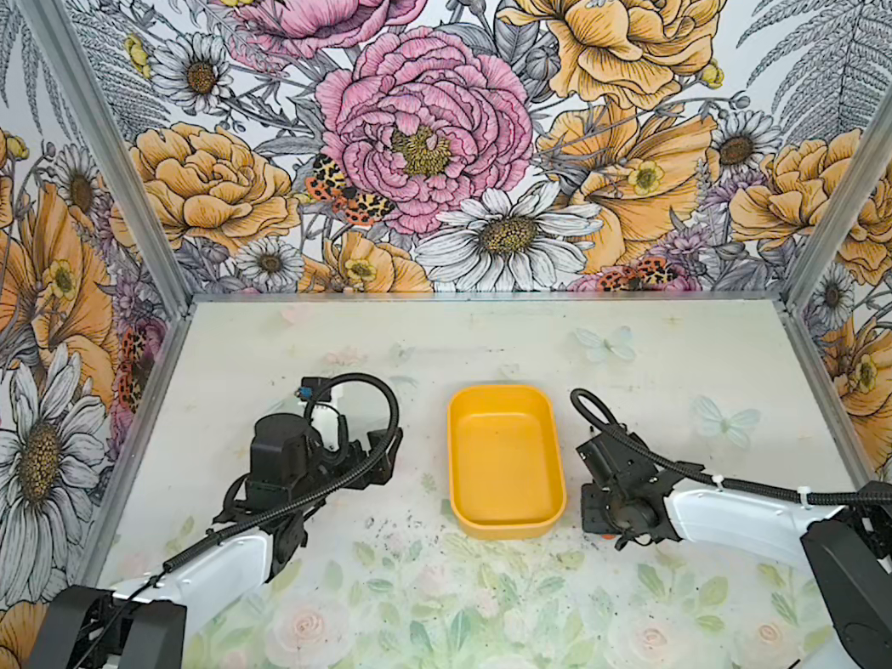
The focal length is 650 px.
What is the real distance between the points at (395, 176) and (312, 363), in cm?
35.4
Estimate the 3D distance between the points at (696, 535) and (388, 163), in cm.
73.8
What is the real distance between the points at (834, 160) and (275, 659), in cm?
113.3
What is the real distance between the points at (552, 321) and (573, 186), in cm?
25.9
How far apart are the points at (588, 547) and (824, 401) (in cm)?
52.8
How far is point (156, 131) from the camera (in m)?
1.010
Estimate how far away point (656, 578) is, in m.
0.895
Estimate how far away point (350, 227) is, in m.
1.158
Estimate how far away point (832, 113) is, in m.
0.996
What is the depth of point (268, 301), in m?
1.266
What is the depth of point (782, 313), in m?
1.254
